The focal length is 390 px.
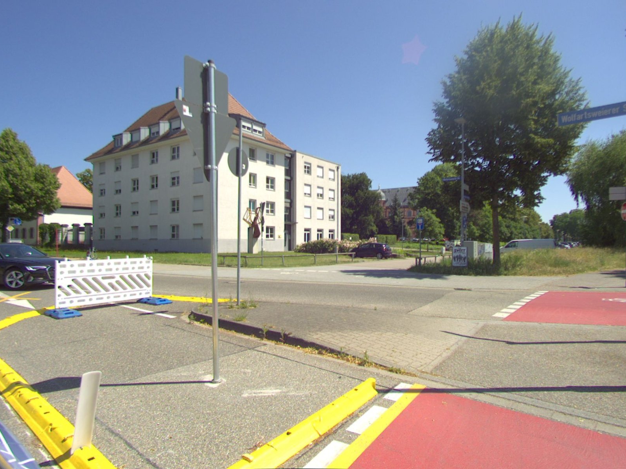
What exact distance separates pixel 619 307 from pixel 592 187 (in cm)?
2946

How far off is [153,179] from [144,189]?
5.11ft

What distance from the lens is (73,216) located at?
2515 inches

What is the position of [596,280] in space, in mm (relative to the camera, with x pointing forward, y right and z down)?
(14694, 10466, 1660)

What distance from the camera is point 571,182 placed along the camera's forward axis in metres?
35.3

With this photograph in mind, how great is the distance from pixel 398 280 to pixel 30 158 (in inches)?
1433

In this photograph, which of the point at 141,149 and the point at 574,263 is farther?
the point at 141,149

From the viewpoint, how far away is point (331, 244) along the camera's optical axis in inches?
1578

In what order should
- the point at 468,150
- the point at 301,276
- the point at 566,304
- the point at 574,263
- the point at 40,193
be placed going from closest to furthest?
the point at 566,304 < the point at 301,276 < the point at 468,150 < the point at 574,263 < the point at 40,193

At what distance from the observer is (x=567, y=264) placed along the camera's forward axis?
1932cm

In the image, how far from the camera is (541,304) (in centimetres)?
927

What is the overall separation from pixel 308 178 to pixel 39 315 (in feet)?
140

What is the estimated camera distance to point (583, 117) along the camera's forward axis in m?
6.25

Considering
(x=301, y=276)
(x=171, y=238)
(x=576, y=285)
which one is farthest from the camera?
(x=171, y=238)

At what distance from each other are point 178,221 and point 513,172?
31.0 metres

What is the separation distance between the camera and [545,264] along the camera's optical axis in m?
18.8

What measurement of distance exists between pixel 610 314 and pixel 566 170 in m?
13.5

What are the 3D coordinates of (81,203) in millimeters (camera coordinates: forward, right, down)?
(64953, -39159, -5075)

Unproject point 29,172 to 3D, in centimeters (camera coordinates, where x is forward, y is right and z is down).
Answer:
(3294, -2430, -514)

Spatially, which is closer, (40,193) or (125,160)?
(40,193)

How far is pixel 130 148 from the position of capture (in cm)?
4339

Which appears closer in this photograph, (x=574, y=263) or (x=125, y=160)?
(x=574, y=263)

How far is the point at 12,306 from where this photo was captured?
347 inches
